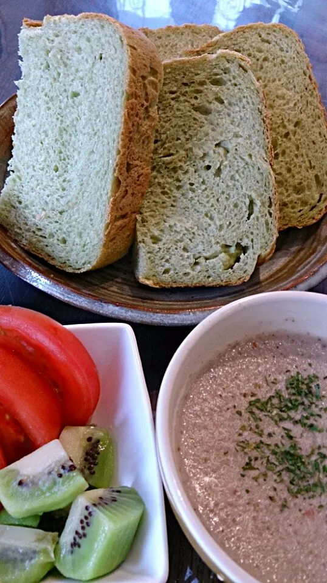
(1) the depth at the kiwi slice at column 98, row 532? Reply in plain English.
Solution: It's 0.263 meters away.
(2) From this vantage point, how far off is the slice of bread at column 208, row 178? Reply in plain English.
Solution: Depth: 0.379 meters.
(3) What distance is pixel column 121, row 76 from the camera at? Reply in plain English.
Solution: Around 0.353 meters.
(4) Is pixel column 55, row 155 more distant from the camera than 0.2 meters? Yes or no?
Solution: yes
